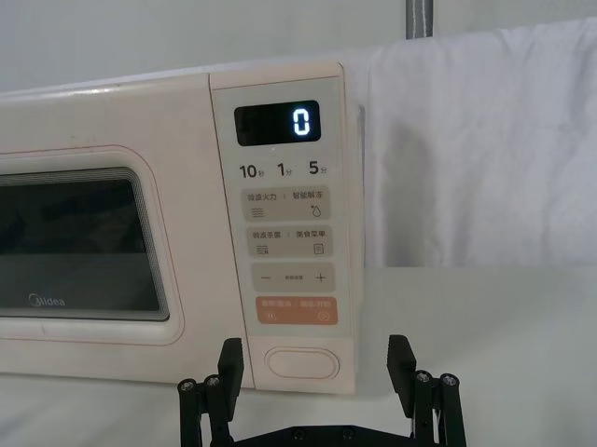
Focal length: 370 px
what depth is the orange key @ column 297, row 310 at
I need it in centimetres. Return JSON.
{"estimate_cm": 26.1}

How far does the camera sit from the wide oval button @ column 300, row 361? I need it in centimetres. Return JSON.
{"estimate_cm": 27.6}

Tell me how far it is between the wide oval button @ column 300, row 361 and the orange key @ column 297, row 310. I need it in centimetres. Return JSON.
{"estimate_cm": 4.5}

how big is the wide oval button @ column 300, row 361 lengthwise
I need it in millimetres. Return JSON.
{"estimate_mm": 55}

